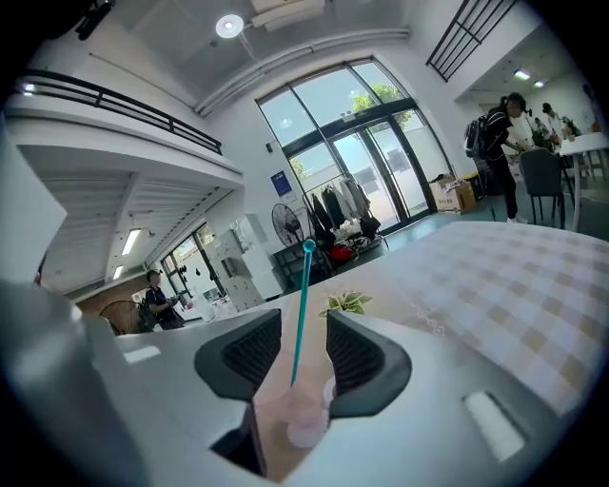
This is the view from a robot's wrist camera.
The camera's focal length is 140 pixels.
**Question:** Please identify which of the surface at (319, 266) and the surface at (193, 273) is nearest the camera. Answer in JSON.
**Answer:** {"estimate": "surface at (319, 266)"}

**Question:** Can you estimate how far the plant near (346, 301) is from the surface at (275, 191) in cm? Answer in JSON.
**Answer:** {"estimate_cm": 275}

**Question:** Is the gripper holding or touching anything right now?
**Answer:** A thin teal stick rises from a pinkish, see-through object between the jaws, but it isn't clear whether the jaws are touching either one.

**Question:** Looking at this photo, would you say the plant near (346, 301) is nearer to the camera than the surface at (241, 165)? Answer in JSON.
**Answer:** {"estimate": true}

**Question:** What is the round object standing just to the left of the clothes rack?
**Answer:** It is a large standing fan.

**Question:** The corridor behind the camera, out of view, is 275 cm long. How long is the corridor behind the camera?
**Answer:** The corridor behind the camera is 275 cm long.

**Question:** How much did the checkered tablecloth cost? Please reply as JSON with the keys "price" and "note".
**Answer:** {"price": null, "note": "The price of the tablecloth can't be told from the photo."}

